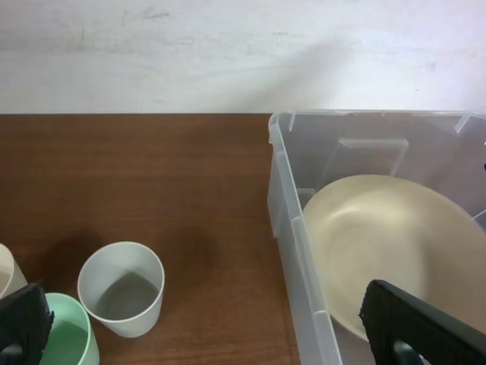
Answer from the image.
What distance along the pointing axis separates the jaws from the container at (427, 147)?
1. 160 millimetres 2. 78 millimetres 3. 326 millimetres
3

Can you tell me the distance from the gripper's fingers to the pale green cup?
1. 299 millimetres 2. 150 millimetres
1

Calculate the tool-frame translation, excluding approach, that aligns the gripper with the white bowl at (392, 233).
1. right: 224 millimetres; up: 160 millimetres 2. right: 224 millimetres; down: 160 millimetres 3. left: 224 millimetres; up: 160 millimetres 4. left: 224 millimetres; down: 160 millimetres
2

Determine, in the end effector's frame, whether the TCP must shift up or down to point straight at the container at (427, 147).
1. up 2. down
2

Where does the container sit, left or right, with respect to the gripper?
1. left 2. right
2

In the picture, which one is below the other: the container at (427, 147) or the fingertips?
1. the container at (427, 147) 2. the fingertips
2

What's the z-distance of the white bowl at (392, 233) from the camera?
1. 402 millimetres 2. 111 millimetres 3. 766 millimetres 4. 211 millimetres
1

